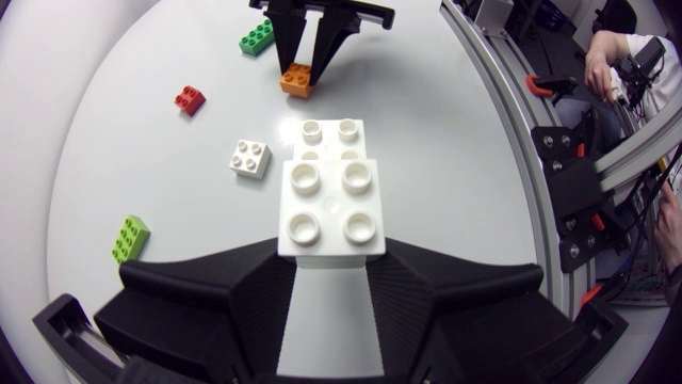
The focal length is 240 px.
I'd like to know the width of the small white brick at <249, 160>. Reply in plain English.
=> That'd be about 36 mm.
